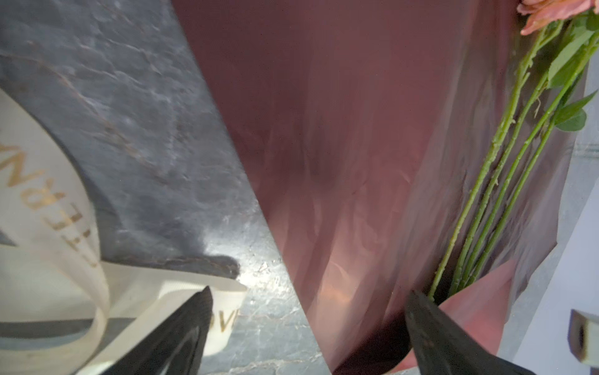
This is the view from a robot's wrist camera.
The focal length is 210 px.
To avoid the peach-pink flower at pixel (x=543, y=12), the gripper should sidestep left.
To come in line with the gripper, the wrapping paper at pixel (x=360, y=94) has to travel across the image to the left.
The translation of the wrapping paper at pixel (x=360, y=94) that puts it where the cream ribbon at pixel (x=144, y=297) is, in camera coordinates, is 0.115 m left, 0.106 m down and 0.035 m back.
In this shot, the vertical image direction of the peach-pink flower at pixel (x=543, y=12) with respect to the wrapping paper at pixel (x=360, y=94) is up.
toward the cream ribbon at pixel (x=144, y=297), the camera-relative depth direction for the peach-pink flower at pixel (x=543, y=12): closer
